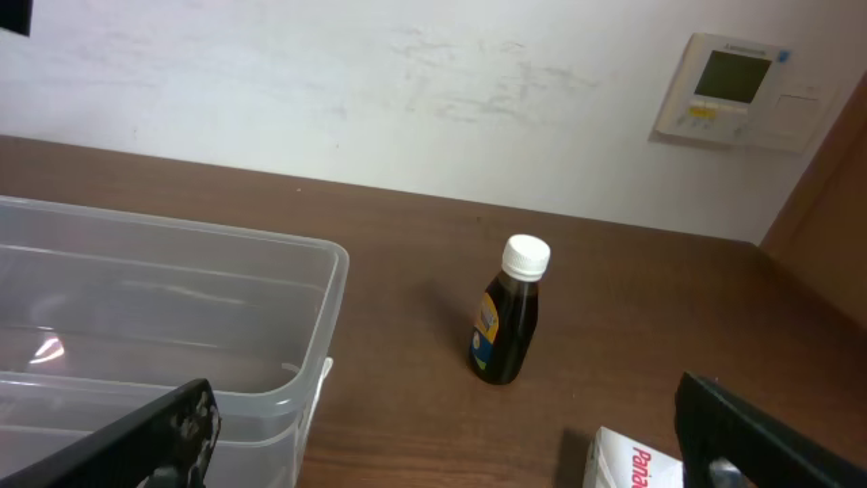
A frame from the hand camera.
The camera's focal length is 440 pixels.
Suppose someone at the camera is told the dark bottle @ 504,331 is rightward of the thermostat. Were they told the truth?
No

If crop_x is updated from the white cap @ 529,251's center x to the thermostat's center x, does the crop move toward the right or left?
Right

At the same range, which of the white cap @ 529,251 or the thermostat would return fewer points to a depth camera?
The white cap

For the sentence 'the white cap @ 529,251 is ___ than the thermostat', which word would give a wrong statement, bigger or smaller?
Bigger

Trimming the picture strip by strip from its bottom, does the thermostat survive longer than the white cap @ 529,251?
Yes

